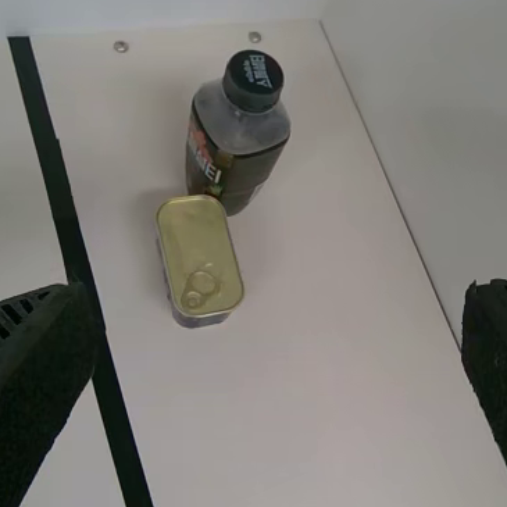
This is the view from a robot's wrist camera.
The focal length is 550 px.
**Question:** Which item needs a wide doorway for the arm to carry it through, the dark bottle at (x=238, y=134) or the black cap at (x=253, y=75)?
**Answer:** the dark bottle

**Question:** If you slide a card upward over the picture from the bottom, which of the can at (x=200, y=268) or the black cap at (x=253, y=75) disappears later?
**Answer:** the black cap

**Question:** If you wanted to hide one of these under the other, which would go on top, the black cap at (x=253, y=75) or the dark bottle at (x=238, y=134)?
**Answer:** the dark bottle

